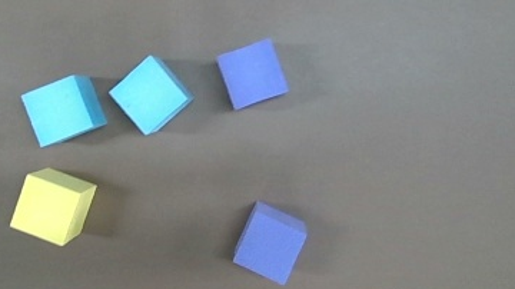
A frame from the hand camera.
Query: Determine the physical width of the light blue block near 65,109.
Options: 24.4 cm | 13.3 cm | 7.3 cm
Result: 7.3 cm
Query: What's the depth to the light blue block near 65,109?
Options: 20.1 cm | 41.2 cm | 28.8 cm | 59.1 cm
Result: 59.1 cm
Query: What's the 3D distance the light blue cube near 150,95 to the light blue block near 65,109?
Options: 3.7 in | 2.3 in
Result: 3.7 in
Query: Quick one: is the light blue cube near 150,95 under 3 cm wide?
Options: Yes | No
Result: No
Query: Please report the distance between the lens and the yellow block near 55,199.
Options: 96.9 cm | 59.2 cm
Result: 59.2 cm
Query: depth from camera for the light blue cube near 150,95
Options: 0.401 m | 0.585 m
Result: 0.585 m
